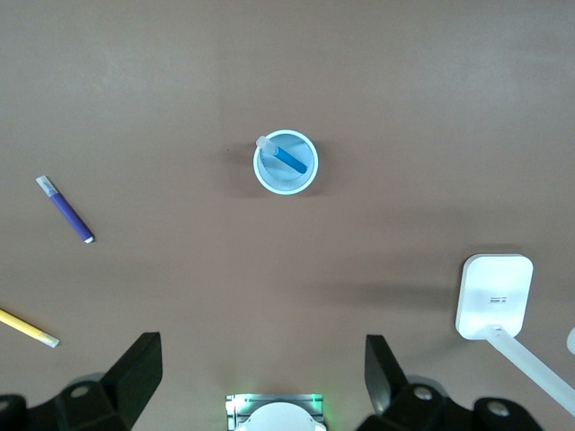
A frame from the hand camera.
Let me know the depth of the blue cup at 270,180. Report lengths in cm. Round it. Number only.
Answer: 55
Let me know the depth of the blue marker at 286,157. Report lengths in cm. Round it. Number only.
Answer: 52
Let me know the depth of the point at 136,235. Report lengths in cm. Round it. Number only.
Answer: 61
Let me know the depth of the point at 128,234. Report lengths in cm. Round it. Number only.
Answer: 61
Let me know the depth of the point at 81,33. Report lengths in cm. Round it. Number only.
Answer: 53
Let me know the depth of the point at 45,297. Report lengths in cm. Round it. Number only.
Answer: 64
